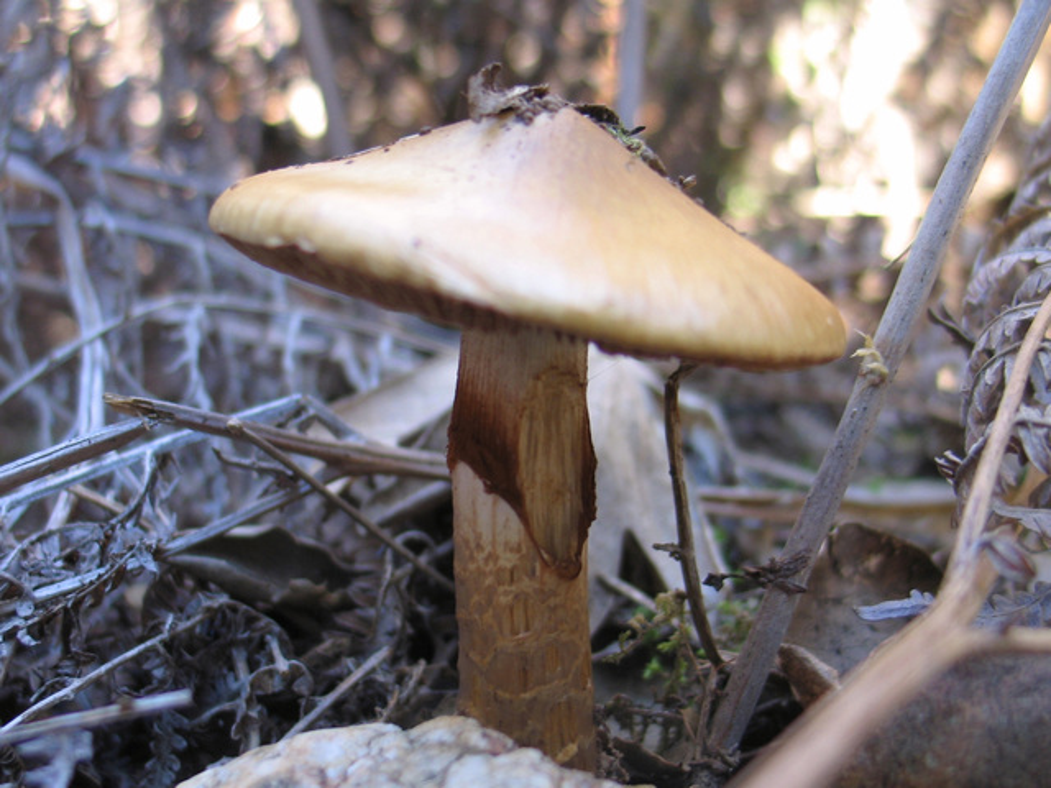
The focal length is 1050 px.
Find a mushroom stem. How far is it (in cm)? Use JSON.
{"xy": [524, 539], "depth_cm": 12.1}
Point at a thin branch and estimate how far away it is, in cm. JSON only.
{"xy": [293, 440], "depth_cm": 13.9}
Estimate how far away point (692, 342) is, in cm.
9.4
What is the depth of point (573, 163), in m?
0.107
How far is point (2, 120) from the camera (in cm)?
20.0
